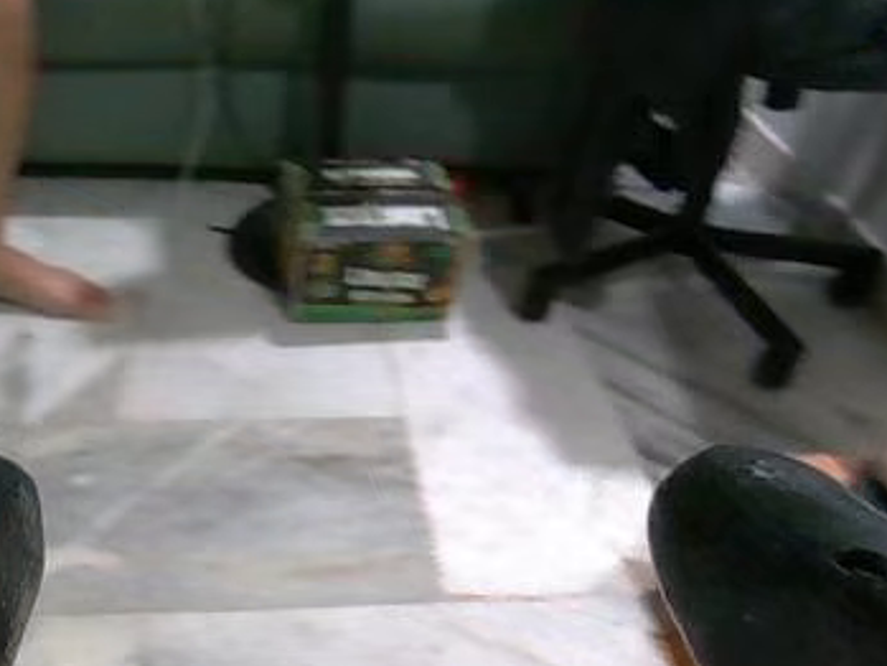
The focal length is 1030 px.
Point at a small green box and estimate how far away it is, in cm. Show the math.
Position in the image: (379, 232)
Opposite edges: (283, 241), (471, 241)
Apparent size = 471 - 283 = 188 px
Real size ≈ 24.2 cm
Distance from the camera = focal length · real size / apparent size = 1030 · 24.2 / 188 = 132.6 cm
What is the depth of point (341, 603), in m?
1.031
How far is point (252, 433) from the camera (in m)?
1.215
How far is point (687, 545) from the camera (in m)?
0.098
